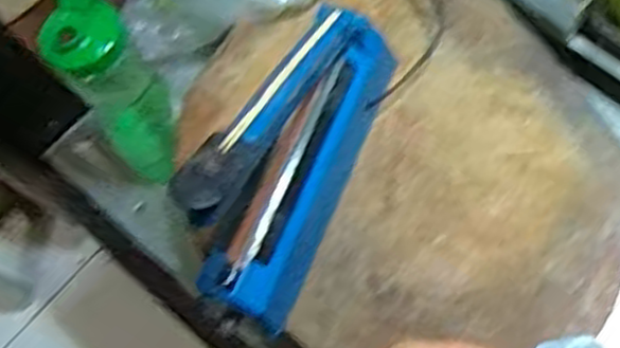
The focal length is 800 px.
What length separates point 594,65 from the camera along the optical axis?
778mm

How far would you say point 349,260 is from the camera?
2.379 feet

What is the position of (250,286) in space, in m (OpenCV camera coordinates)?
(-0.048, 0.092, 0.661)

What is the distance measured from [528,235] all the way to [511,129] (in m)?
0.104

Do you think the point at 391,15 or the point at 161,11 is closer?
the point at 391,15

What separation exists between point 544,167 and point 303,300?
25.2 centimetres

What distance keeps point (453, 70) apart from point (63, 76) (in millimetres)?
359

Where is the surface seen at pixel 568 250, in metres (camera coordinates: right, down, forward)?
(0.231, 0.068, 0.698)

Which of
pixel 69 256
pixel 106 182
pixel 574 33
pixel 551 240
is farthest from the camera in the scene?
pixel 69 256

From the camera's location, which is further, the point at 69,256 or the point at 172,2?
the point at 69,256

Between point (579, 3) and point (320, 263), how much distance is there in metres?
0.363

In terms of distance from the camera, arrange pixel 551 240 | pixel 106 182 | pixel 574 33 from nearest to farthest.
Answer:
1. pixel 551 240
2. pixel 574 33
3. pixel 106 182

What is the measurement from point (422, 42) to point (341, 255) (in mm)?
241

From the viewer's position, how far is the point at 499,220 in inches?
28.21

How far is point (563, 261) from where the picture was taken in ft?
2.280

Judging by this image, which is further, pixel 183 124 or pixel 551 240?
pixel 183 124

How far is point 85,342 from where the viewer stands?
5.522ft

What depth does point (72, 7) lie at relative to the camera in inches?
27.35

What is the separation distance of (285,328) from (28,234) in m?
1.040

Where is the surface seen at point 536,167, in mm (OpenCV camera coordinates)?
(210, -6, 725)

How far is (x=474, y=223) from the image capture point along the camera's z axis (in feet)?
2.361

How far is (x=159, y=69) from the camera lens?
3.006 feet

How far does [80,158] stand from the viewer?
0.915 meters
